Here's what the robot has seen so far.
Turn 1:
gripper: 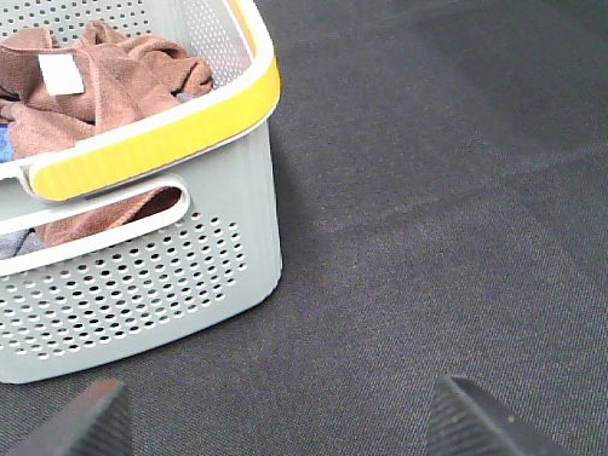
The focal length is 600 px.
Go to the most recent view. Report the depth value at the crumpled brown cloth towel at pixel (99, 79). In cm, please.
46.4 centimetres

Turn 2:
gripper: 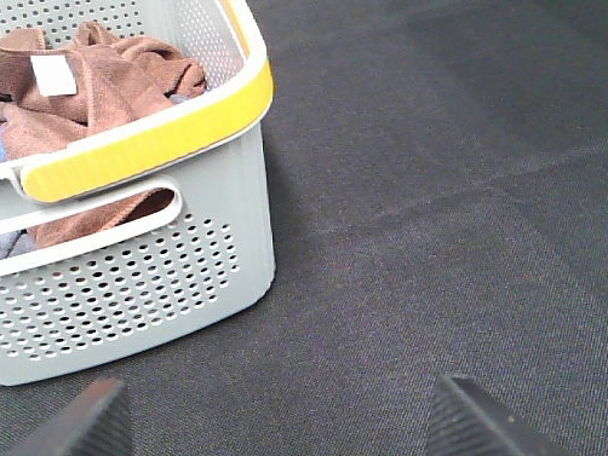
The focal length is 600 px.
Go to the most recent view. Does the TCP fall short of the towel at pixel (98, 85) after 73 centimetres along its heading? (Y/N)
N

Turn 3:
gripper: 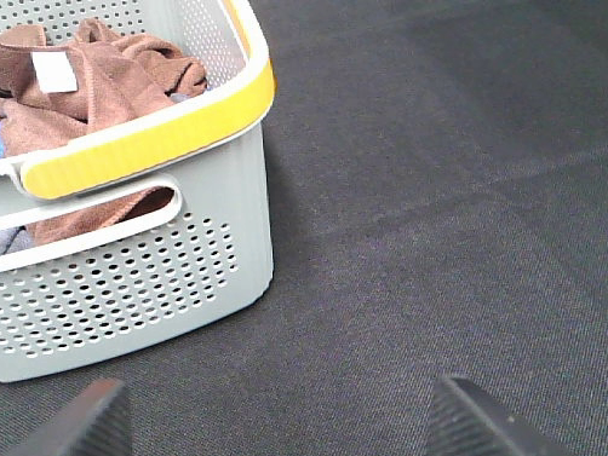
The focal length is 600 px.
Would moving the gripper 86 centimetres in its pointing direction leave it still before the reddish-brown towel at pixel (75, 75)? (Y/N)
N

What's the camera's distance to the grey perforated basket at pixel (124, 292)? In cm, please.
37.4 centimetres

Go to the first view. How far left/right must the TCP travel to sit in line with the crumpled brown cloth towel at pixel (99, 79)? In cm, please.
left 13.1 centimetres

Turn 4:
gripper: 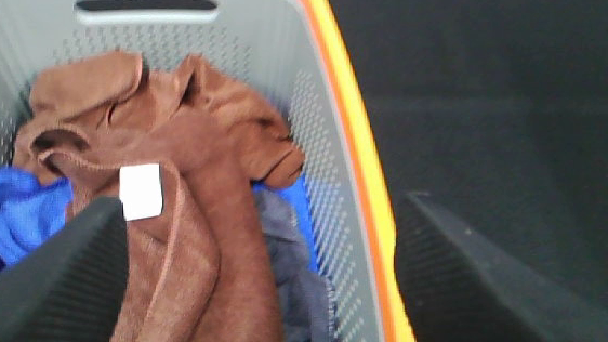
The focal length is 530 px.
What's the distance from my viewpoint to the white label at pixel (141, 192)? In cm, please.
35.0 centimetres

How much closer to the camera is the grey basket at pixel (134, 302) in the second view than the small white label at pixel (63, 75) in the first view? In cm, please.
8.5 centimetres

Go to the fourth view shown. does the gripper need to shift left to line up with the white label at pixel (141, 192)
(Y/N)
Y

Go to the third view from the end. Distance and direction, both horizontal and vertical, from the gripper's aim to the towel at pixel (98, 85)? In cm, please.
left 13.2 centimetres and up 3.7 centimetres

